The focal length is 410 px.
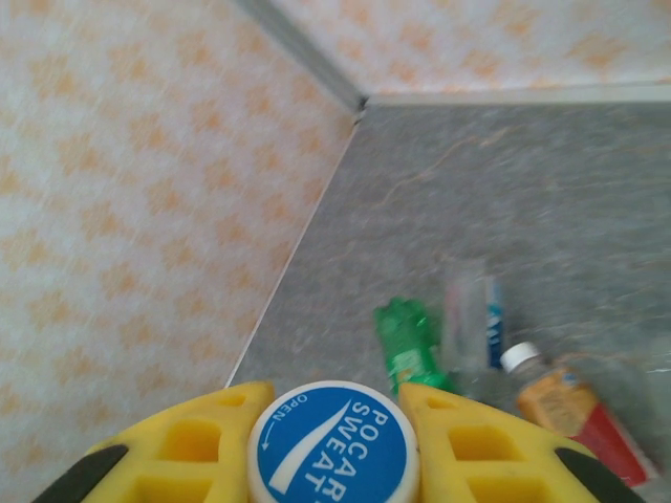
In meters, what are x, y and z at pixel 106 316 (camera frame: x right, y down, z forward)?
(-0.354, 0.105, 0.617)

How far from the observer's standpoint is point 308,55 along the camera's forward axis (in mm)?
695

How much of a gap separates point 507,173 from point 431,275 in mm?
154

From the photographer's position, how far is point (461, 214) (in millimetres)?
516

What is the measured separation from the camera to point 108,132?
1.837ft

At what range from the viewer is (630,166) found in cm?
40.5

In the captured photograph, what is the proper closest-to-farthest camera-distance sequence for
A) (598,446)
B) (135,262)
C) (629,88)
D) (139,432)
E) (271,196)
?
(139,432), (598,446), (629,88), (135,262), (271,196)

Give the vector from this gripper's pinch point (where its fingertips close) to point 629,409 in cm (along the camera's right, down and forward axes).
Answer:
(23.8, 9.7, 24.0)

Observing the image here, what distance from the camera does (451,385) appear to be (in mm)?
405

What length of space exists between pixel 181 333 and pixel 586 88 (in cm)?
69.1

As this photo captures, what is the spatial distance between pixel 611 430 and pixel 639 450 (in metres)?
0.019

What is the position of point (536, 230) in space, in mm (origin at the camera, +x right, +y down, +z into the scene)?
(214, -20, 444)

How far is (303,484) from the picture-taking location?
6.3 cm

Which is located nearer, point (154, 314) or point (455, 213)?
point (455, 213)

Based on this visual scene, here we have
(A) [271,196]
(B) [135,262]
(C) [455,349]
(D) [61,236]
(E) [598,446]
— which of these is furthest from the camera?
(A) [271,196]

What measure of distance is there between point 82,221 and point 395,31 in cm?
51.1

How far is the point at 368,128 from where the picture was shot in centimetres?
71.1

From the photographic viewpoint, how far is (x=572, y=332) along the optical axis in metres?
0.383

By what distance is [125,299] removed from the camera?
628 millimetres

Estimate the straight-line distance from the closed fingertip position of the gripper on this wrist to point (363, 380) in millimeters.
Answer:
446

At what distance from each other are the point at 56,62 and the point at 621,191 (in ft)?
2.180

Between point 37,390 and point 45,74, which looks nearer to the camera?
point 45,74

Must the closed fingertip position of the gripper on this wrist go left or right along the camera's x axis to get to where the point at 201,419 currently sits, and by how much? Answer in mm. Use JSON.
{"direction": "left", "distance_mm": 25}

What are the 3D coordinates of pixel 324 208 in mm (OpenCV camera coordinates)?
(-26, -69, 707)

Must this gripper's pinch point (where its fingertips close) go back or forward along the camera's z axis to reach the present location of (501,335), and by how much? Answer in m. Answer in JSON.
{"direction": "forward", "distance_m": 0.305}

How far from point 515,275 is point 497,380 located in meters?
0.113
